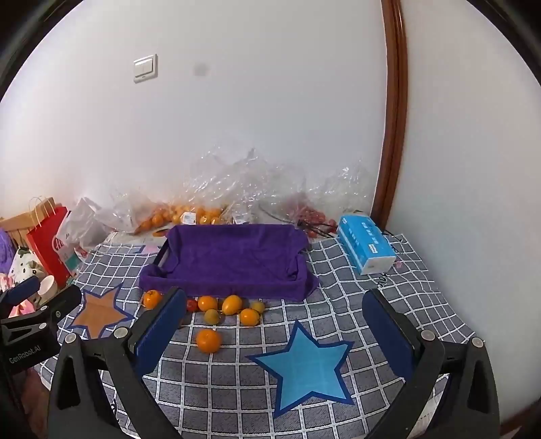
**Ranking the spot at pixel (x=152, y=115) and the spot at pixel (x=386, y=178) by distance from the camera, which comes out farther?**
the spot at pixel (x=386, y=178)

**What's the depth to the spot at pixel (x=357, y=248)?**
~439 millimeters

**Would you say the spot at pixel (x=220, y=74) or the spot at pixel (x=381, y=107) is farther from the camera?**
the spot at pixel (x=381, y=107)

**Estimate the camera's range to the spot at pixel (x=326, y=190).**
~620 millimeters

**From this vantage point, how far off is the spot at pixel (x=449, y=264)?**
~388 millimeters

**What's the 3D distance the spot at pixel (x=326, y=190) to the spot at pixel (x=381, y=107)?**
~356 millimeters

